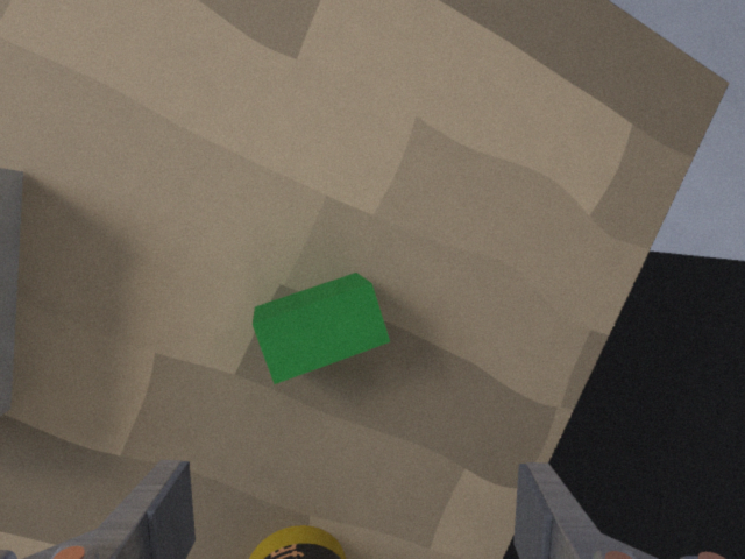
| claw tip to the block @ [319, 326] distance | 107 mm. |
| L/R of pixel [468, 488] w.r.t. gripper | Right. |
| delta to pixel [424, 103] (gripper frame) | Right 29 mm, up 112 mm, forward 162 mm. |
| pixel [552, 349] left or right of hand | Right. |
